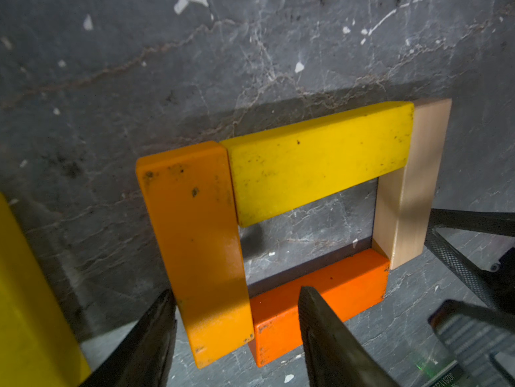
How far are the tips of the gripper jaws from the orange block @ (185, 175)? A rough figure will do.
6 centimetres
How far is the yellow block @ (300, 161) from the fingertips, broken down into sideways, up-down and forward-back? A rough figure will do.
Right 2 centimetres; up 6 centimetres; forward 2 centimetres
